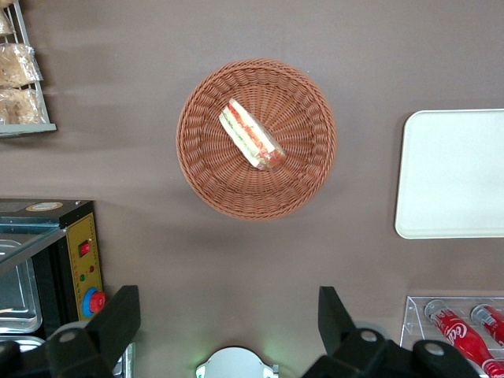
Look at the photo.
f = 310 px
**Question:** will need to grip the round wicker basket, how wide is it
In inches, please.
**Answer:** ~11.4 in

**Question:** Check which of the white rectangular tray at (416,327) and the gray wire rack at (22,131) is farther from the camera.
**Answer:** the white rectangular tray

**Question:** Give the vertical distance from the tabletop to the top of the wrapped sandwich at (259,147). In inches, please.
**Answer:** ~5.1 in

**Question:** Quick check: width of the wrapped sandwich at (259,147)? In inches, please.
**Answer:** ~2.1 in

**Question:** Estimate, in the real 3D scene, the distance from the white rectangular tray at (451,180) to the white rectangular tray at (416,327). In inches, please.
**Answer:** ~13.8 in

